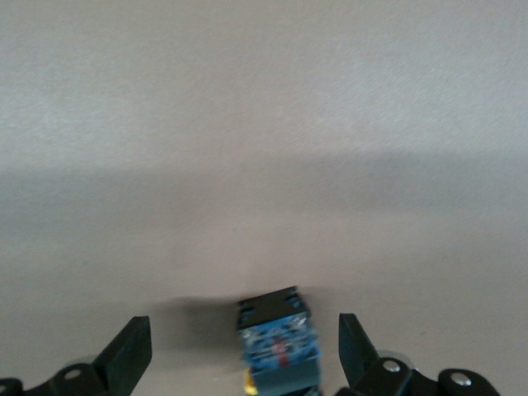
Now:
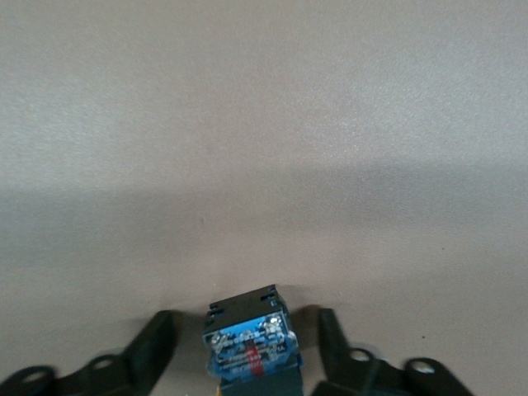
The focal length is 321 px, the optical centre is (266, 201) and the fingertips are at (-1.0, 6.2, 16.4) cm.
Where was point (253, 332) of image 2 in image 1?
[280, 329]
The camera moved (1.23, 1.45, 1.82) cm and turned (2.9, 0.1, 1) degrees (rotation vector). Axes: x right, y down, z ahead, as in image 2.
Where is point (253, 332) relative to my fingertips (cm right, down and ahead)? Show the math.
Same point in image 1: (280, 329)
Lens distortion: small
Corrected for the turn = (280, 329) rotated by (-2.9, -0.1, -1) degrees = (282, 348)
Shift in x = 282 - 253 = 29 px
Pixels from centre = 282 - 266 = 16 px
Depth = (focal length * move right - pixels from centre * move ahead) / shift = (321 * 1.23 - 16 * 1.82) / 29 = (394.83 - 29.12) / 29 = 365.71 / 29 = 12.6 cm
Right of the camera = (x - centre x) * depth / focal length = (253 - 266) * 12.6 / 321 = -0.5 cm
Down from the camera = (y - centre y) * depth / focal length = (332 - 201) * 12.6 / 321 = 5.1 cm
Offset = (right, down, depth) - fingertips = (-0.5, 5.1, 12.6) - (-1.0, 6.2, 16.4) = (0.5, -1.1, -3.8) cm
Is that point where the fingertips would close? maybe
